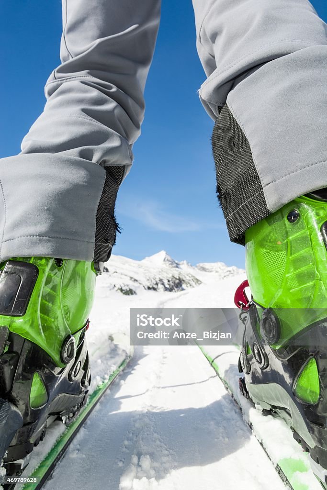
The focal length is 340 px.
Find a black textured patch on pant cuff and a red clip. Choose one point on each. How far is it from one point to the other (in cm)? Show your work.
Black textured patch on pant cuff: pixel (237, 177), depth ≈ 39.9 cm
Red clip: pixel (242, 296), depth ≈ 50.1 cm
Gap across the image ≈ 15.7 cm
Depth gap = 50.1 - 39.9 = 10.2 cm
Distance = √(gap across the image² + depth gap²) = √(15.7² + 10.2²) = 18.7 cm
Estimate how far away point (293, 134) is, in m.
0.36
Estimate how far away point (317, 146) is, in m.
0.35
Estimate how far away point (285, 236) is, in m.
0.38
